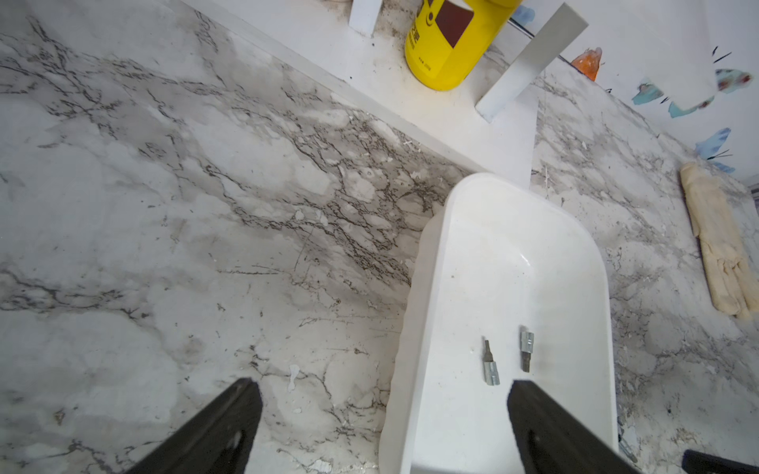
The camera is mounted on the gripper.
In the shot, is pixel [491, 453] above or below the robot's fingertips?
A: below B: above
A: below
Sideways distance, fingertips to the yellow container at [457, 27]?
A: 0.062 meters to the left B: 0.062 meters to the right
B: 0.062 meters to the right
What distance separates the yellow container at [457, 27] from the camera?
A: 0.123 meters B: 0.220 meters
B: 0.220 meters
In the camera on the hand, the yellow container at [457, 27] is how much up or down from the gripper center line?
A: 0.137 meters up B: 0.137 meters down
A: 0.137 meters up
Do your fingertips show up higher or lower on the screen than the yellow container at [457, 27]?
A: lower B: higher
A: lower
